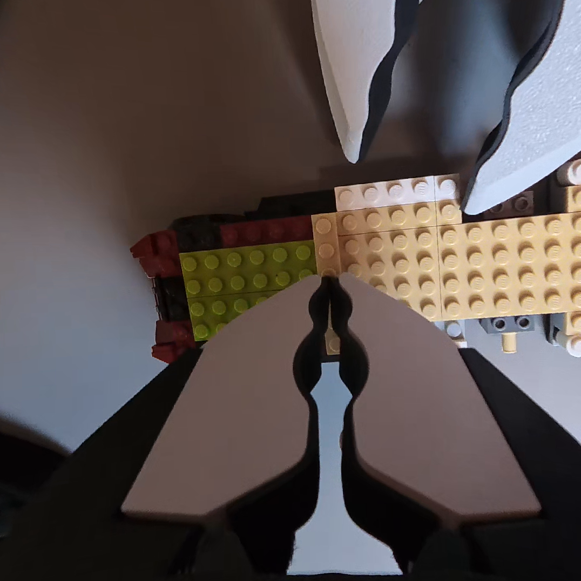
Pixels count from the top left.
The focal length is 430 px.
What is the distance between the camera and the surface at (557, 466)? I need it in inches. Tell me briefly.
The surface at (557, 466) lies at roughly 2.6 inches from the camera.

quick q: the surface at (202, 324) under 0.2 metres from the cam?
Yes.

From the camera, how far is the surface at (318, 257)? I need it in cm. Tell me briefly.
The range from the camera to the surface at (318, 257) is 14.4 centimetres.

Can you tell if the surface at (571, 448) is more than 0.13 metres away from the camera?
No.

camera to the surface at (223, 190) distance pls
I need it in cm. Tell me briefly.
The estimated depth of the surface at (223, 190) from the camera is 17.3 centimetres.

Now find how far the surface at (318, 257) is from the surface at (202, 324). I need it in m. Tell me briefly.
As the crow flies, the surface at (202, 324) to the surface at (318, 257) is 0.049 metres.

